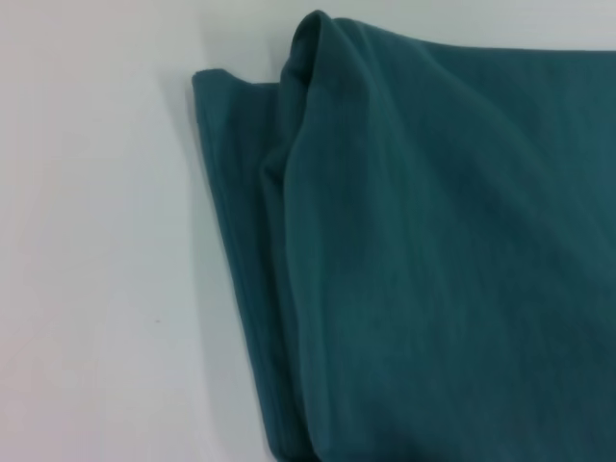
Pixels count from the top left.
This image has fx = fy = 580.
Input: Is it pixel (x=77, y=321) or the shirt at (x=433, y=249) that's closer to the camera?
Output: Comparing pixel (x=77, y=321) and the shirt at (x=433, y=249), the smaller distance from the camera belongs to pixel (x=77, y=321).
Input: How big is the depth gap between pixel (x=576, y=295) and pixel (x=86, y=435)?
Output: Relative to pixel (x=86, y=435), pixel (x=576, y=295) is further back by 2 in.
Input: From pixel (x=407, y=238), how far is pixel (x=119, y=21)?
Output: Between pixel (x=407, y=238) and pixel (x=119, y=21), the distance is 6 in.
